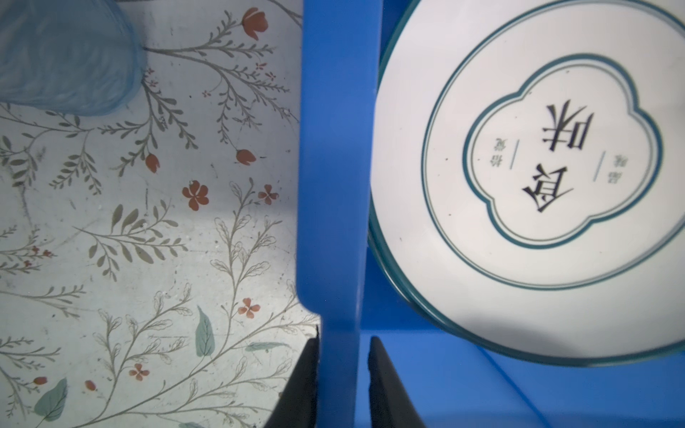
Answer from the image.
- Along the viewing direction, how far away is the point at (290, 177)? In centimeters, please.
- 16 centimeters
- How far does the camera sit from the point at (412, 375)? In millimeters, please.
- 138 millimeters
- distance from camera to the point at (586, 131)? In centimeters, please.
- 13 centimeters
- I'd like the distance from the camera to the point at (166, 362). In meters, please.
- 0.17 meters
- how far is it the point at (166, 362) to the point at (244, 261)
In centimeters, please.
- 9 centimeters
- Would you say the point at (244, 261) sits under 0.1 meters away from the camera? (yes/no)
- No
